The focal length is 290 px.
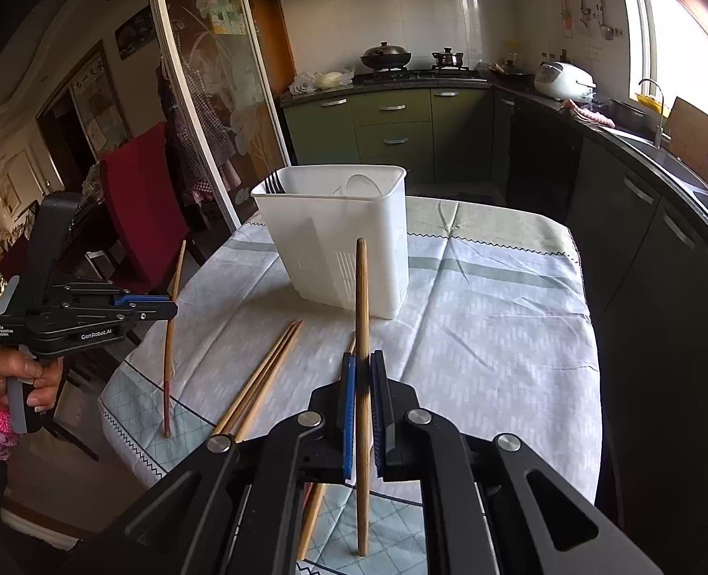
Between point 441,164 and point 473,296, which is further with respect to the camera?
point 441,164

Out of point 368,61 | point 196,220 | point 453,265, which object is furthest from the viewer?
point 196,220

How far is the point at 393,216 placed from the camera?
0.758 feet

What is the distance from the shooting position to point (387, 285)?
28.3 cm

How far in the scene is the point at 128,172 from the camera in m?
0.73

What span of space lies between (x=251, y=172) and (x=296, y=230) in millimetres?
1130

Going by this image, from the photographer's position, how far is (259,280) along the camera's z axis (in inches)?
16.46

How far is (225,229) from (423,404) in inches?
83.83

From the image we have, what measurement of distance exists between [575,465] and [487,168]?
6.283ft

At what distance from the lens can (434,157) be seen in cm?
166.8

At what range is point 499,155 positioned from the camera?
58.23 inches

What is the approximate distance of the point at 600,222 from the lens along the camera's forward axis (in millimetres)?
681

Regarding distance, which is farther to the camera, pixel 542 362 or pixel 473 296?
pixel 473 296

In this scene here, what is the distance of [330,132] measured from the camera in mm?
1590

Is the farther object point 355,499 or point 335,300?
point 335,300

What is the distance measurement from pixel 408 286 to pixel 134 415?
1.356 ft

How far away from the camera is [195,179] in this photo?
3.693ft

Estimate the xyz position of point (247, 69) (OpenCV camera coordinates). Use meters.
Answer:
(-0.537, -1.094, 1.064)

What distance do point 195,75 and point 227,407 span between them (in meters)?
1.08

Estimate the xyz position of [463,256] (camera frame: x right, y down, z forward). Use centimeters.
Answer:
(15.1, -4.4, 37.8)

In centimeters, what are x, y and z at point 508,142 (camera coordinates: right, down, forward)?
(86.0, -82.0, 130.3)

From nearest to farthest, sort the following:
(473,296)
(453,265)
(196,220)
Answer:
1. (473,296)
2. (453,265)
3. (196,220)

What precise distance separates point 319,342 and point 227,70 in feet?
4.18
